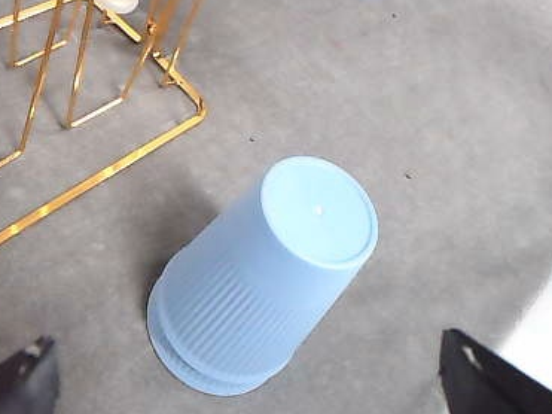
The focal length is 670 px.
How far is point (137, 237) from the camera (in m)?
0.399
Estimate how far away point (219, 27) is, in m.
0.529
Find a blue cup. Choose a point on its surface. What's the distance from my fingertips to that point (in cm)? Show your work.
Where the fingertips would meet: at (256, 353), depth ~ 12.3 cm
Blue cup: at (244, 294), depth ~ 30.1 cm
Ahead = object depth - fingertip depth = 30.1 - 12.3 = 17.8 cm
Right of the fingertips ~ -0.4 cm
Down from the fingertips ~ 1.6 cm
Total distance = sqrt(ahead**2 + right**2 + down**2) = sqrt(17.8**2 + (-0.4)**2 + 1.6**2) = 17.9 cm
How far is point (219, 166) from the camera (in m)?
0.453
